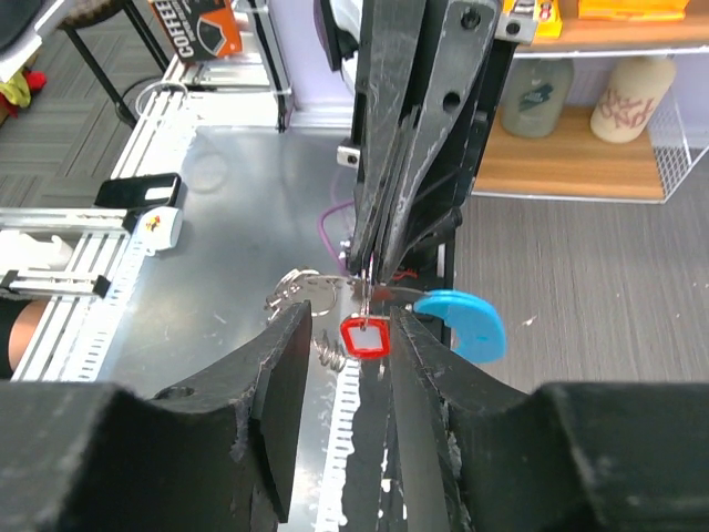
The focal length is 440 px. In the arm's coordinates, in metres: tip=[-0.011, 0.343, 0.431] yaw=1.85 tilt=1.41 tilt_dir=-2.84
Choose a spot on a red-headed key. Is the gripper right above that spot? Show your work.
Red-headed key: at (366, 336)
Where the gripper would land: (389, 460)
Offset right in the image ≈ 0.002 m
Offset up in the image ≈ 0.013 m
Image right, in the arm's axes = (cos(yaw), sin(yaw)) = (cos(1.85), sin(1.85)) = (-0.276, 0.961)
Image up, in the arm's axes = (-sin(yaw), cos(yaw)) = (-0.961, -0.276)
Move = offset right × image right + offset up × image up = 0.002 × (-0.276, 0.961) + 0.013 × (-0.961, -0.276) = (-0.013, -0.002) m
Goal = tip + move = (-0.011, 0.343) + (-0.013, -0.002) = (-0.024, 0.341) m
Length of the move = √((-0.013)² + (-0.002)²) = 0.013 m
Lined up (within 0.02 m)? 0.013 < 0.02, so yes
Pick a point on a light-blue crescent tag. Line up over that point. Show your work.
Light-blue crescent tag: at (463, 324)
Where the gripper would land: (389, 460)
Offset right in the image ≈ 0.049 m
Offset up in the image ≈ 0.025 m
Image right, in the arm's axes = (cos(yaw), sin(yaw)) = (cos(1.85), sin(1.85)) = (-0.276, 0.961)
Image up, in the arm's axes = (-sin(yaw), cos(yaw)) = (-0.961, -0.276)
Move = offset right × image right + offset up × image up = 0.049 × (-0.276, 0.961) + 0.025 × (-0.961, -0.276) = (-0.038, 0.040) m
Goal = tip + move = (-0.011, 0.343) + (-0.038, 0.040) = (-0.049, 0.383) m
Length of the move = √((-0.038)² + 0.040²) = 0.055 m
Lined up to begin with (within 0.02 m)? 0.055 ≥ 0.02, so no
